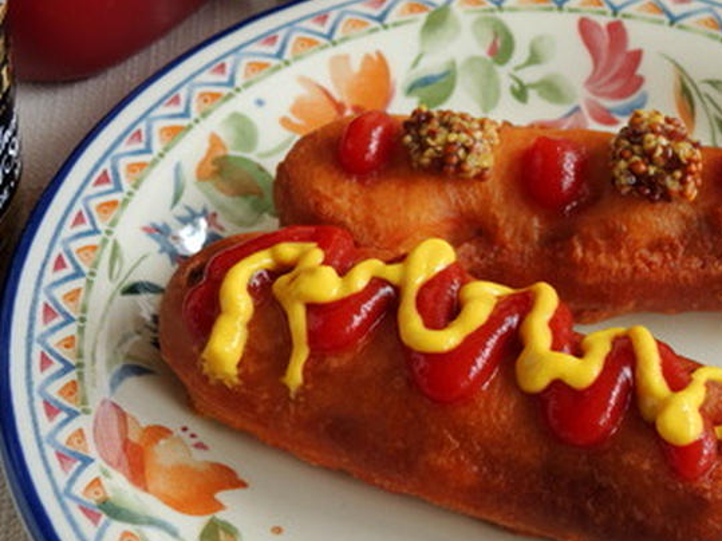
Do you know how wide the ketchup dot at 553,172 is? About 1.4 cm
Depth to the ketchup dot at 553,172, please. About 37.2 cm
